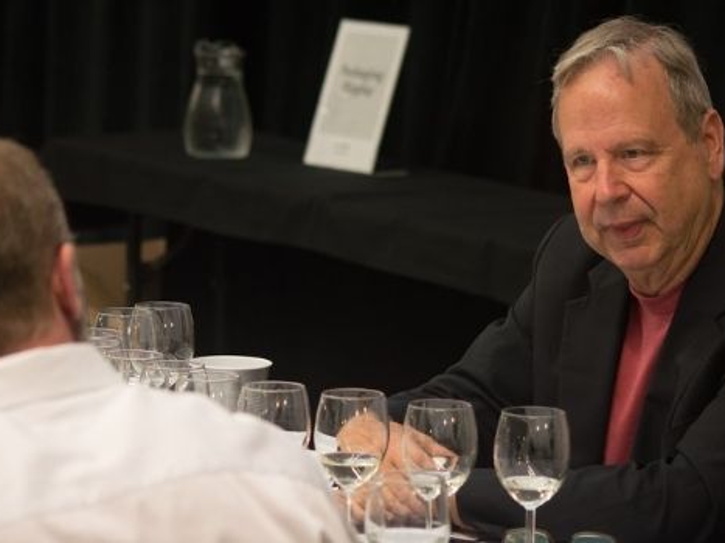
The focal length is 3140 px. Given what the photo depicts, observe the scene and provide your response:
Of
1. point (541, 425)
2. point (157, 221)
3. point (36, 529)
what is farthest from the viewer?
point (157, 221)

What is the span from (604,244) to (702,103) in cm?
28

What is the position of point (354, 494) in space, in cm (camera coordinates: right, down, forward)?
(-1, 30, 425)

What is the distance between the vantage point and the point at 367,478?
13.8 ft

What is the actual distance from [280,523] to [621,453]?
229cm

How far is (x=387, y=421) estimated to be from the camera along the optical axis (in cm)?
429

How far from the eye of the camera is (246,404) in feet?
14.1

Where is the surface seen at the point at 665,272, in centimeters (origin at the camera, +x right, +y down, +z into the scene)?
(49, 0, 511)

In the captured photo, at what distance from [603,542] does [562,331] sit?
140 centimetres

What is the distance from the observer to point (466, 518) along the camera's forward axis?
4528 millimetres

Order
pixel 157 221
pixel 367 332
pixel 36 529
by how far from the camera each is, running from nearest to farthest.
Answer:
pixel 36 529
pixel 367 332
pixel 157 221

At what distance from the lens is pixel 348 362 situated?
30.9 ft

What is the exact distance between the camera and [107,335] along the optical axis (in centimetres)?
499

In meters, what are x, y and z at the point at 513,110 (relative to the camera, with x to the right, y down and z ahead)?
(0.48, -0.51, 9.97)

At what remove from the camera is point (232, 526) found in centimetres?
287

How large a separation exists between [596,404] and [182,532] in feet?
7.72

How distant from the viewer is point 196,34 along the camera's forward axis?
11.8 meters

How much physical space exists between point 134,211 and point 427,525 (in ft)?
19.3

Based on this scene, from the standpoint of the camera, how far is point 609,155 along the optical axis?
5.03 m

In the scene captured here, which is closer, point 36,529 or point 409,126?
point 36,529

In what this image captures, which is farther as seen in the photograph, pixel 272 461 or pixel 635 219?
pixel 635 219

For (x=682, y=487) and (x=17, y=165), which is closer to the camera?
(x=17, y=165)

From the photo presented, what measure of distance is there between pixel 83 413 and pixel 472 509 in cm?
169
